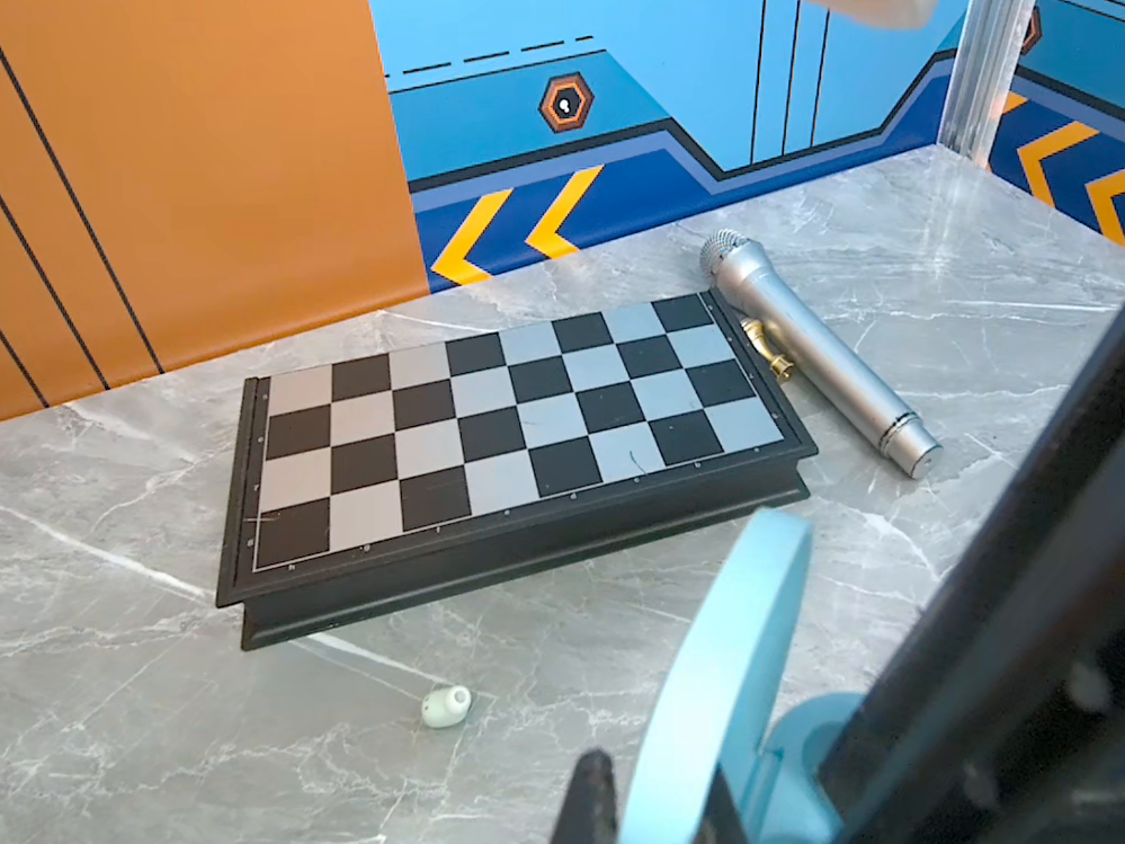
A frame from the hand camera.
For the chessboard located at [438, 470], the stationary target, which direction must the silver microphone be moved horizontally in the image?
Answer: left
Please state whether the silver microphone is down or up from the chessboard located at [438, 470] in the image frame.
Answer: up
